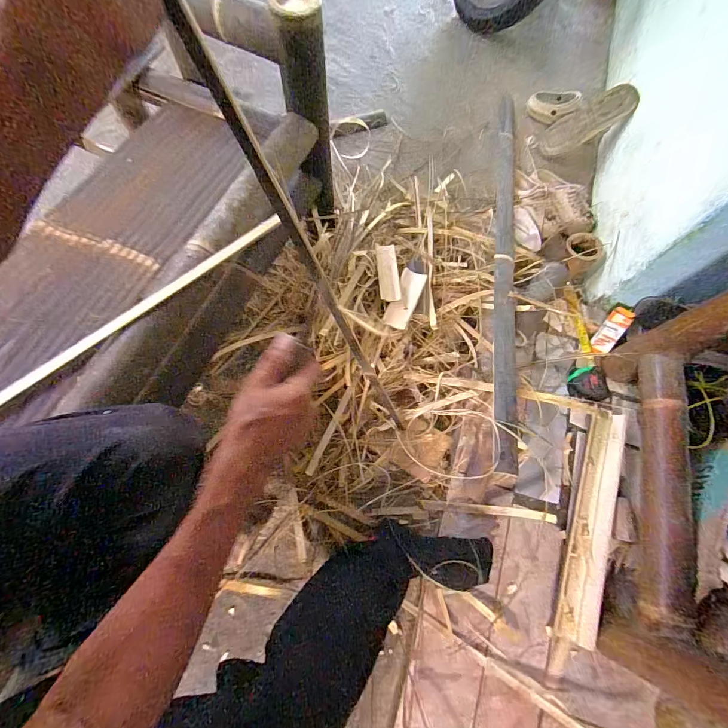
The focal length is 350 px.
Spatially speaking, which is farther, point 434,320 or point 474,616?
point 434,320

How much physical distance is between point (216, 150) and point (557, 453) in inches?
35.73

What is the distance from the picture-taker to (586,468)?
727 millimetres

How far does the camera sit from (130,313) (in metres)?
0.491

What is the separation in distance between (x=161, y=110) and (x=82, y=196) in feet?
0.866

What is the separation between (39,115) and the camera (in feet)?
0.662

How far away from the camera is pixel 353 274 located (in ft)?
2.514

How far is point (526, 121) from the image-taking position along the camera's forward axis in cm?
113.4

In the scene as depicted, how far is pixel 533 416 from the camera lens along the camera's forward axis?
762mm

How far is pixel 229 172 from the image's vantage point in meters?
0.614

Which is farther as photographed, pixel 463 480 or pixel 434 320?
pixel 434 320

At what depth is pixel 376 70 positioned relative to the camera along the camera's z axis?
1234mm

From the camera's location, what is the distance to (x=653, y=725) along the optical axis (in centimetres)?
58.6

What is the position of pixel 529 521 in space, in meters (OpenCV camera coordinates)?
(0.331, 0.316, 0.701)

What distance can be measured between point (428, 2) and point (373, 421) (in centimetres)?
164.0

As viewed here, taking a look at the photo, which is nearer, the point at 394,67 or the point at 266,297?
the point at 266,297

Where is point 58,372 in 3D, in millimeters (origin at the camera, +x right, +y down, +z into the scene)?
(-403, 11, 462)

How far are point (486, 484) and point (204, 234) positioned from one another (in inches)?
27.19

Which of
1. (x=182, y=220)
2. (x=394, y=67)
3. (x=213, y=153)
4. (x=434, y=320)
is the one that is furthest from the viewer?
(x=394, y=67)

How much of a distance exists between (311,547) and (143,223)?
665mm

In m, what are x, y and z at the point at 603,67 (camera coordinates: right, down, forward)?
(0.815, -1.006, 1.189)

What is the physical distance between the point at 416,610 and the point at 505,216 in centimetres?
93.8

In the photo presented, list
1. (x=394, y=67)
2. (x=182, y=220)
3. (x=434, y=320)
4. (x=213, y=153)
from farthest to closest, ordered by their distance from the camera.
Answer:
(x=394, y=67), (x=434, y=320), (x=213, y=153), (x=182, y=220)
